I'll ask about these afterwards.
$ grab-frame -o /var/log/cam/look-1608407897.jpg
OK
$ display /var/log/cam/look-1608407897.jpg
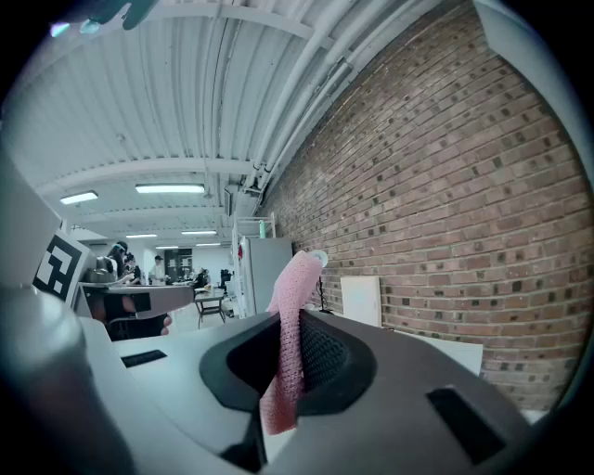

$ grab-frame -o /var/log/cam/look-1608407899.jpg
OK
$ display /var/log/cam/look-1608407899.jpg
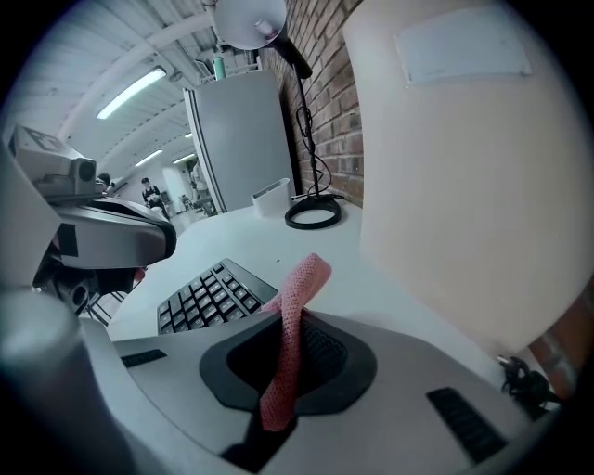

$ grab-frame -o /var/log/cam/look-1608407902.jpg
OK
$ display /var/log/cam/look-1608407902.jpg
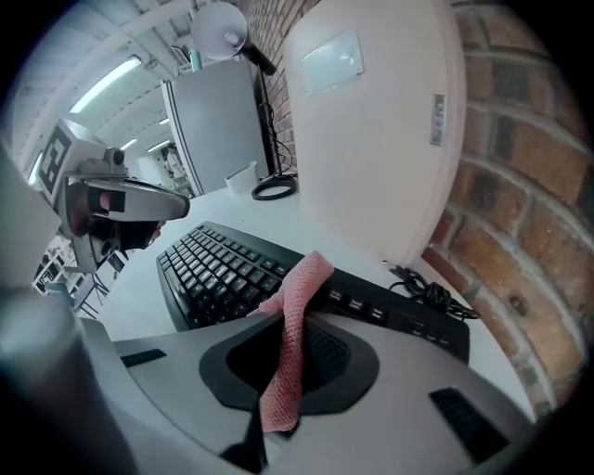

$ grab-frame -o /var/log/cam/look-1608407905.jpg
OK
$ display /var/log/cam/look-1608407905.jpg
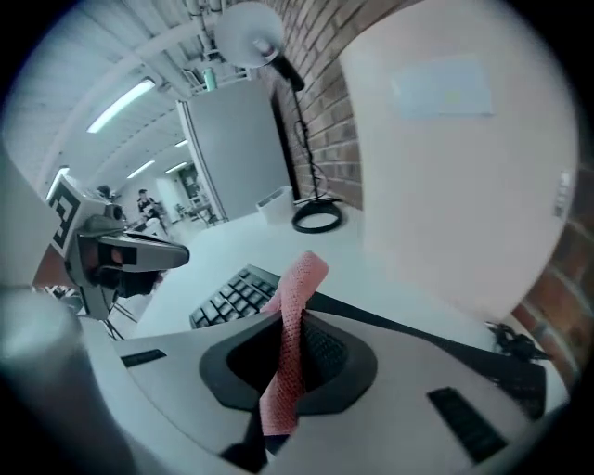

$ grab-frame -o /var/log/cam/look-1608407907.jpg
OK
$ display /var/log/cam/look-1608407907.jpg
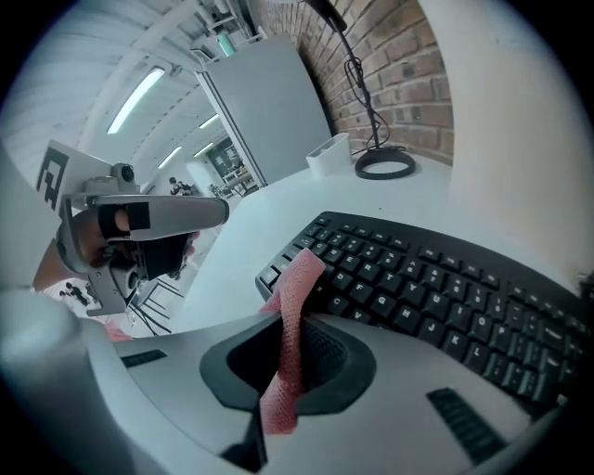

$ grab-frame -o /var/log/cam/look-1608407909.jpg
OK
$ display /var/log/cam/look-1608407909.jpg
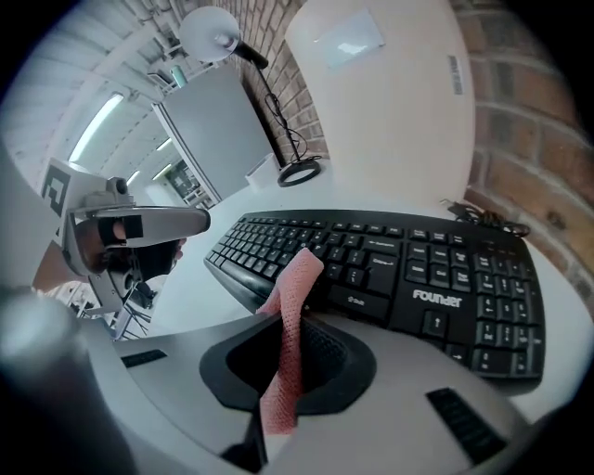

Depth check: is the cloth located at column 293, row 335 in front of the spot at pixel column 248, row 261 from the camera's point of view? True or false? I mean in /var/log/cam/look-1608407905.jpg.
True

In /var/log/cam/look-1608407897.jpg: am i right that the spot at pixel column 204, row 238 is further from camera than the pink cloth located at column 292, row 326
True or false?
True

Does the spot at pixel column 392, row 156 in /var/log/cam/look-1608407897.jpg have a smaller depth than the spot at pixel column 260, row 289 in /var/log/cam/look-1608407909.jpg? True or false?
False

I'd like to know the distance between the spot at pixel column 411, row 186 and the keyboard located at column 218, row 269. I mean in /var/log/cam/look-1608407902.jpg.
0.22 metres

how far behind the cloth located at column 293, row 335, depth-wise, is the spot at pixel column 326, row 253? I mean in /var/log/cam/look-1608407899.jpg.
0.13 metres

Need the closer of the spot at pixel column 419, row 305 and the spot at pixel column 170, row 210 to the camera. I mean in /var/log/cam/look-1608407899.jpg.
The spot at pixel column 419, row 305

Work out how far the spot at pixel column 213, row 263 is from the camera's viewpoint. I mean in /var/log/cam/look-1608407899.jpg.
0.25 metres

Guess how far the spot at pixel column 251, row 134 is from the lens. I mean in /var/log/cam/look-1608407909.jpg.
0.74 metres

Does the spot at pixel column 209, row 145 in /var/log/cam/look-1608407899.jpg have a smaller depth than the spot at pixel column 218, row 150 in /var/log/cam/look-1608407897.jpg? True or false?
True

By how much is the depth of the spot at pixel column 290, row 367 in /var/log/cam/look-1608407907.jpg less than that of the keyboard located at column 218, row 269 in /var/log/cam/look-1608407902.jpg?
0.08 metres

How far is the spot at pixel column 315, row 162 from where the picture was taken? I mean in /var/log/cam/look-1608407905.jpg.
0.58 metres

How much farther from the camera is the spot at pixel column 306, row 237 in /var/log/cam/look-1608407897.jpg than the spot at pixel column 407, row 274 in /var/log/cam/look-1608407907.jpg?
1.38 metres

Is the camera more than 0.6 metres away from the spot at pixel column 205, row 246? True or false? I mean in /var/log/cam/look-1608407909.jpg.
False

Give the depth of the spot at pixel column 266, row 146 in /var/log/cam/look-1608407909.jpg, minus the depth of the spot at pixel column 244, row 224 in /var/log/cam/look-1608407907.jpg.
0.48 metres

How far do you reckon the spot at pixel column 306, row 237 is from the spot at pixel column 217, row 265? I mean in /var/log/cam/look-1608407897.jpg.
3.23 metres

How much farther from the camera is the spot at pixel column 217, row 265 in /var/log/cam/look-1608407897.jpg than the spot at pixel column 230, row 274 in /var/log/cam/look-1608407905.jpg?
3.34 metres

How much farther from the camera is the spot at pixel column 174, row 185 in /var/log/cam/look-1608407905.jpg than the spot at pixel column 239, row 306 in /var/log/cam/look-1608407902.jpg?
3.04 metres

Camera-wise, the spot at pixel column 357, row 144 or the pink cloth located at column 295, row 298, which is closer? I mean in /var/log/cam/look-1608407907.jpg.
The pink cloth located at column 295, row 298

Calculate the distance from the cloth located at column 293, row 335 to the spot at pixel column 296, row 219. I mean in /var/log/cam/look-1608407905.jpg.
0.34 metres

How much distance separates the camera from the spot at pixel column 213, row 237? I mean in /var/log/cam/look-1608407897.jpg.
3.79 metres

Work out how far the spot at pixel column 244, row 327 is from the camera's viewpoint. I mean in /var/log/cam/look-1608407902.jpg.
0.07 metres

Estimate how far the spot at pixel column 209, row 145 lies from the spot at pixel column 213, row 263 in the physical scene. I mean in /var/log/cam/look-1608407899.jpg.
0.80 metres

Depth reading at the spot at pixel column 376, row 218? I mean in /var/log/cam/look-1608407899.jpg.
0.17 metres

